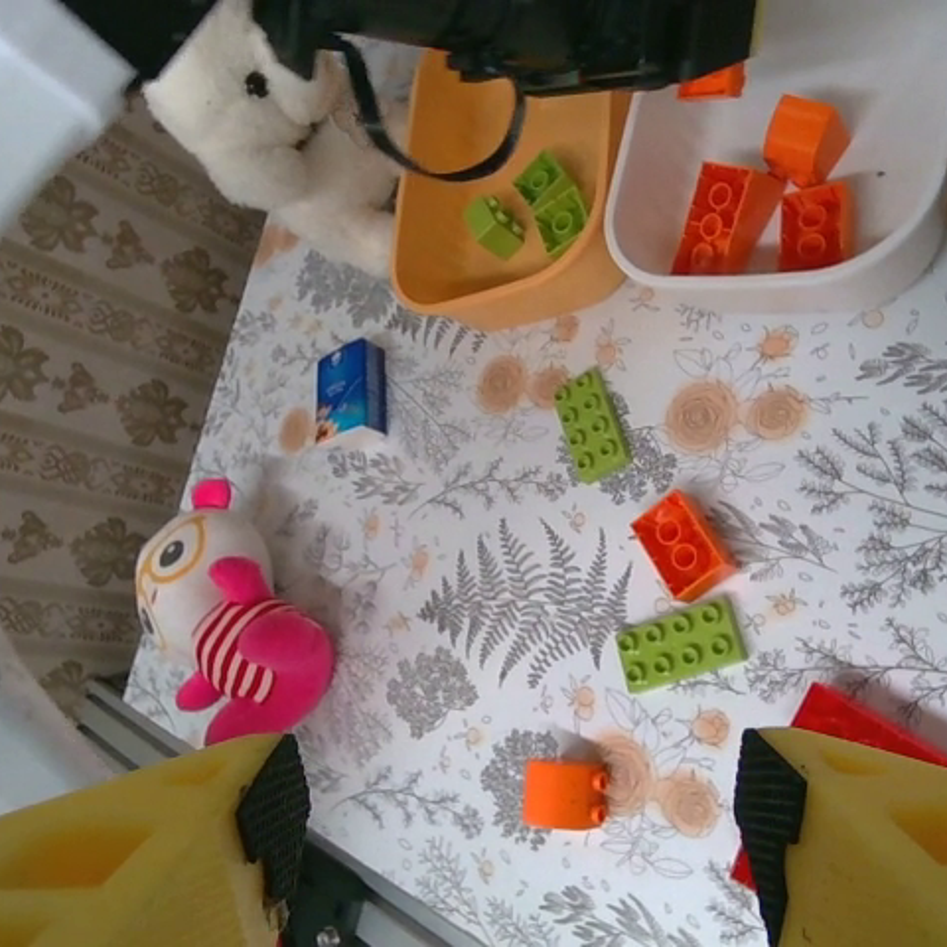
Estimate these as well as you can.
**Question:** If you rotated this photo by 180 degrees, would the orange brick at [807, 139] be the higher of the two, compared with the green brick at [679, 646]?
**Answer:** no

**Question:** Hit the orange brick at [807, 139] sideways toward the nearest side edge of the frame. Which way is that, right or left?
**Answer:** right

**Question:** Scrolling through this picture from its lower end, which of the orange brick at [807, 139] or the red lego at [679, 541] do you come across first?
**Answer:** the red lego

